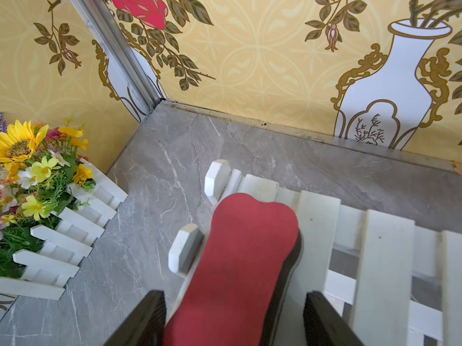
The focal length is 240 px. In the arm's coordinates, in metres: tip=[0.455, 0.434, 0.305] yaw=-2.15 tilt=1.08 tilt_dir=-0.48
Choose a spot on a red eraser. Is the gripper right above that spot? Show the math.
Red eraser: pixel (243, 247)
Where the gripper would land: (231, 304)
Offset right in the picture ≈ 0.006 m
Offset up in the picture ≈ 0.018 m
Picture right, in the arm's axes = (cos(yaw), sin(yaw)) = (cos(-2.15), sin(-2.15)) = (-0.547, -0.837)
Picture up, in the arm's axes = (-sin(yaw), cos(yaw)) = (0.837, -0.547)
Move = offset right × picture right + offset up × picture up = 0.006 × (-0.547, -0.837) + 0.018 × (0.837, -0.547) = (0.012, -0.015) m
Goal = tip + move = (0.455, 0.434) + (0.012, -0.015) = (0.467, 0.419) m
Length of the move = √(0.012² + (-0.015)²) = 0.019 m
Lined up (within 0.02 m)? 0.019 < 0.02, so yes
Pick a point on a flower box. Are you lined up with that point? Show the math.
Flower box: pixel (29, 210)
Where the gripper would land: (231, 304)
Offset right in the picture ≈ -0.299 m
Offset up in the picture ≈ 0.125 m
Picture right, in the arm's axes = (cos(yaw), sin(yaw)) = (cos(-2.15), sin(-2.15)) = (-0.547, -0.837)
Picture up, in the arm's axes = (-sin(yaw), cos(yaw)) = (0.837, -0.547)
Move = offset right × picture right + offset up × picture up = -0.299 × (-0.547, -0.837) + 0.125 × (0.837, -0.547) = (0.268, 0.182) m
Goal = tip + move = (0.455, 0.434) + (0.268, 0.182) = (0.723, 0.616) m
Length of the move = √(0.268² + 0.182²) = 0.324 m
Lined up (within 0.02 m)? 0.324 ≥ 0.02, so no
